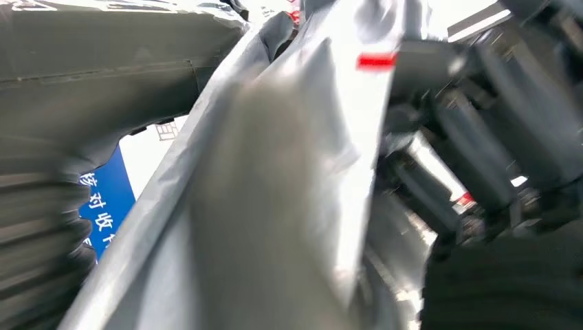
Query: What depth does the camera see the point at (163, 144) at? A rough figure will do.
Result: 13 inches
